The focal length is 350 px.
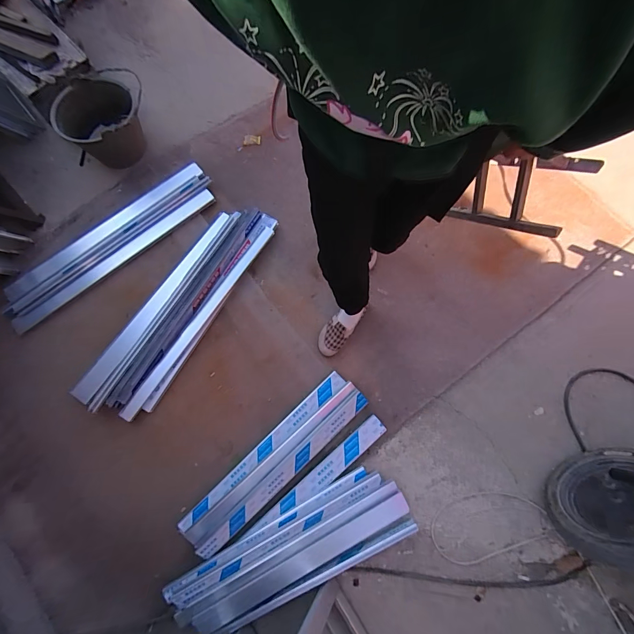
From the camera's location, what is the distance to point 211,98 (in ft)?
5.061

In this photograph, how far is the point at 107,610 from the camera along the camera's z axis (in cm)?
102.4

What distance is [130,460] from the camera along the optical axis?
1190 millimetres

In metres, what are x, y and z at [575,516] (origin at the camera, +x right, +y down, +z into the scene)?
(0.732, 0.564, 0.978)

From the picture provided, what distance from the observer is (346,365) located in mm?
1217

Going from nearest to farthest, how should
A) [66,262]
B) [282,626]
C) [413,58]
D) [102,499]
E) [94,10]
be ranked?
[413,58], [282,626], [102,499], [66,262], [94,10]

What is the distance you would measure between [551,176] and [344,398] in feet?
4.130

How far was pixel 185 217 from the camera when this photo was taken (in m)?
1.388

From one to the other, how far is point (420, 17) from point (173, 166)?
1487 mm

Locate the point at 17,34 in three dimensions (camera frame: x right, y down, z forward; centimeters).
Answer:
(-109.3, -103.2, 126.2)

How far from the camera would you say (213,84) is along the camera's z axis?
154.9 cm

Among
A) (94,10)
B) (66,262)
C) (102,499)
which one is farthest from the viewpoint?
(94,10)

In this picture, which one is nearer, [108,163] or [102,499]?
[102,499]

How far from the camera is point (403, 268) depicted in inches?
53.21

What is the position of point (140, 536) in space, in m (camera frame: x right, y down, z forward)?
(-0.553, 0.689, 1.084)

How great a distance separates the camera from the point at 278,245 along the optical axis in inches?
52.91

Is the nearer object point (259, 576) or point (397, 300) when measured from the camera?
point (259, 576)

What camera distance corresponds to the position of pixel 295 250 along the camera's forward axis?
1.343 meters

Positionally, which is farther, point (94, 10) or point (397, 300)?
point (94, 10)

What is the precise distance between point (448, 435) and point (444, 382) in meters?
0.178

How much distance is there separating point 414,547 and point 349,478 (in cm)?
29.3

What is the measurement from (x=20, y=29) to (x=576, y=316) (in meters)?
2.344

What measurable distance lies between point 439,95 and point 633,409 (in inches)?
58.25
